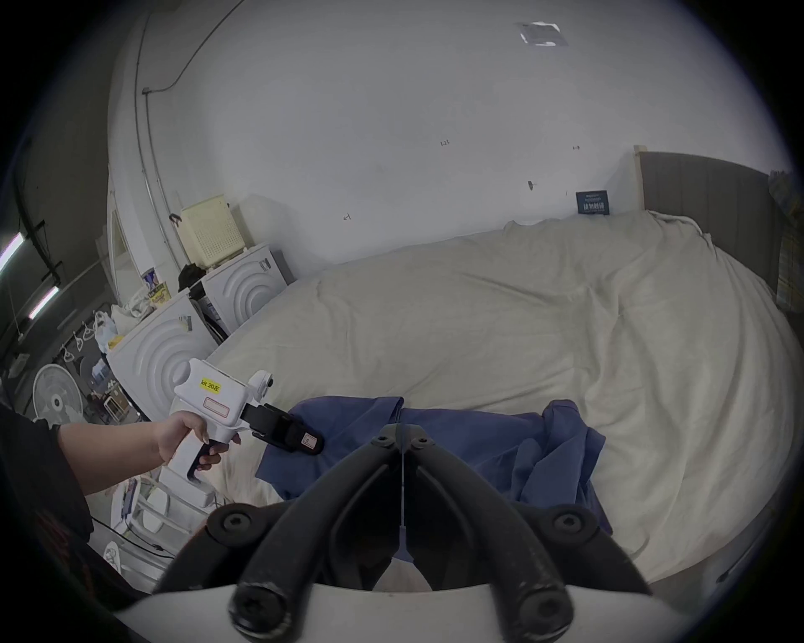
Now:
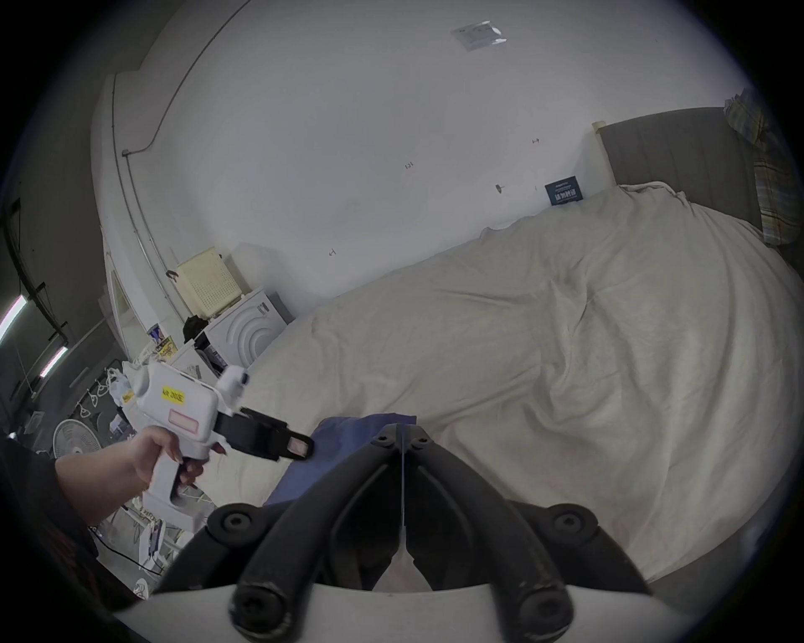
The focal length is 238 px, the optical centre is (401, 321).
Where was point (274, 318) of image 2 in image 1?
[275, 276]
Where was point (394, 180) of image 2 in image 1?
[426, 155]
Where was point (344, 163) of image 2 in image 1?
[376, 129]
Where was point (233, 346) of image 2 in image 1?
[229, 300]
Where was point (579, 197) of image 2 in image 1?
[606, 212]
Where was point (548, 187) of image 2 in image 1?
[578, 195]
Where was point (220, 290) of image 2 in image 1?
[223, 240]
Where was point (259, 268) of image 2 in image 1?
[267, 222]
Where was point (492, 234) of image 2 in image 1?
[517, 228]
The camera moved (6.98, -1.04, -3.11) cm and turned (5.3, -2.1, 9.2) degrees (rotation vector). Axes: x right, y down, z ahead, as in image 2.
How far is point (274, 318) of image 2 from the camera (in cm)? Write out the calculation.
Match in image 1: (275, 276)
Lens distortion: too large to triangulate
Depth by eye: about 152.0 cm
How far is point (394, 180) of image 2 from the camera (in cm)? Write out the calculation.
Match in image 1: (426, 155)
Lens distortion: too large to triangulate
Depth by eye: about 105.3 cm
